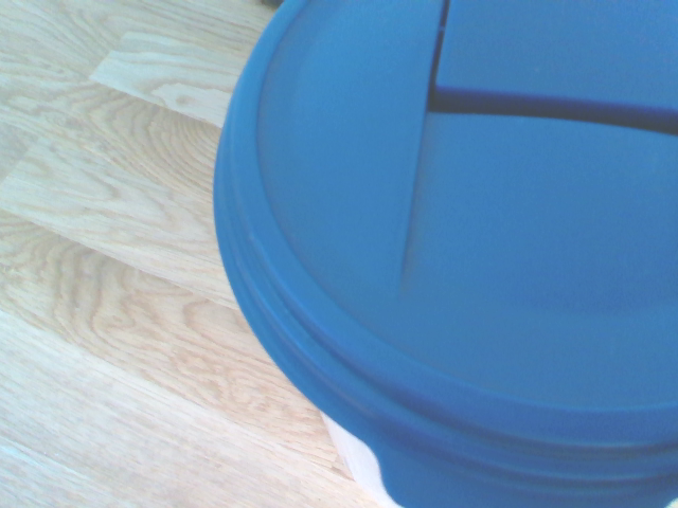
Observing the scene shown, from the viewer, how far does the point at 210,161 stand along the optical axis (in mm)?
380
